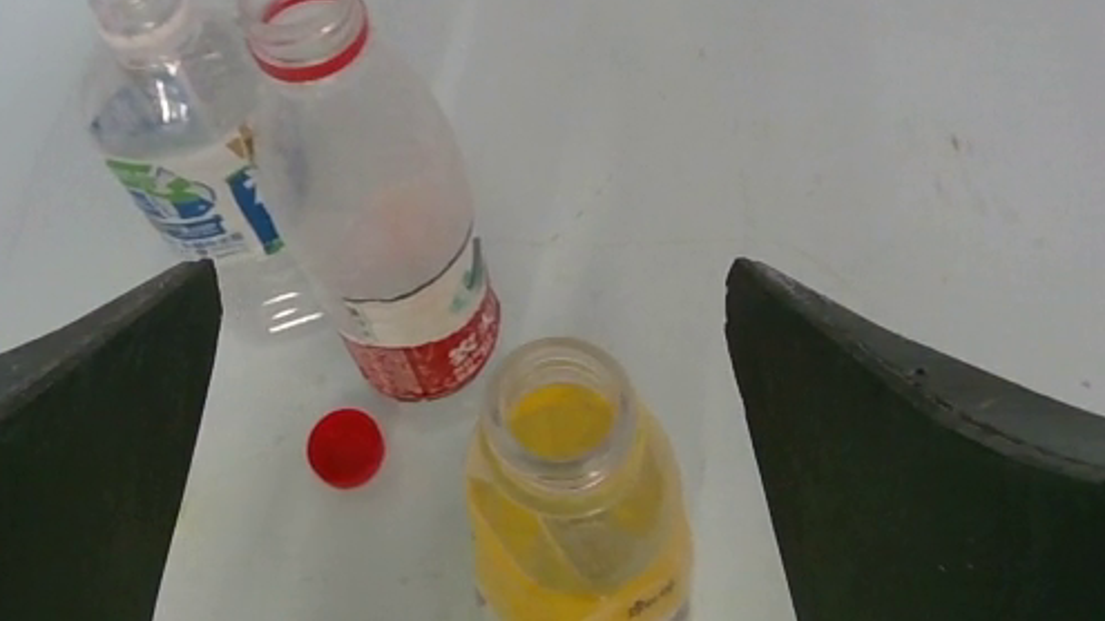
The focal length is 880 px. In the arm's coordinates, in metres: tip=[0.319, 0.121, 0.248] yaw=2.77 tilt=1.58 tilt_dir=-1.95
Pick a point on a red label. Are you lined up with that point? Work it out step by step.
Red label: at (429, 369)
Where the gripper would land if it went straight down: (505, 406)
Gap right in the image: about -0.040 m
Gap up in the image: about 0.069 m
Image right, in the arm's axes = (cos(yaw), sin(yaw)) = (cos(2.77), sin(2.77)) = (-0.932, 0.363)
Image up, in the arm's axes = (-sin(yaw), cos(yaw)) = (-0.363, -0.932)
Move = gap right * image right + gap up * image up = -0.040 * (-0.932, 0.363) + 0.069 * (-0.363, -0.932) = (0.012, -0.079) m
Goal = tip + move = (0.319, 0.121) + (0.012, -0.079) = (0.331, 0.042) m
Length of the move = sqrt(0.012^2 + (-0.079)^2) = 0.080 m
Lined up (within 0.02 m)? 0.080 >= 0.02, so no
